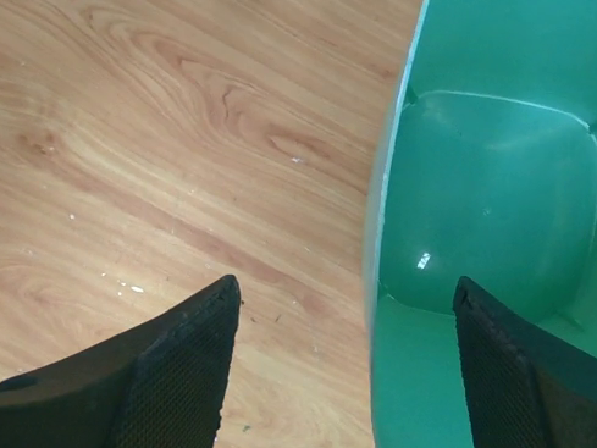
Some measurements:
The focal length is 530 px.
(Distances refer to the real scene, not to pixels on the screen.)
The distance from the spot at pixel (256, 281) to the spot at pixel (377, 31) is 20.6 cm.
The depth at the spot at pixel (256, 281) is 39.9 cm.
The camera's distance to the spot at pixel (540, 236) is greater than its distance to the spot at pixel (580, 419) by 32.4 cm.
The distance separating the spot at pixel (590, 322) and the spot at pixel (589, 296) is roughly 2.2 cm.
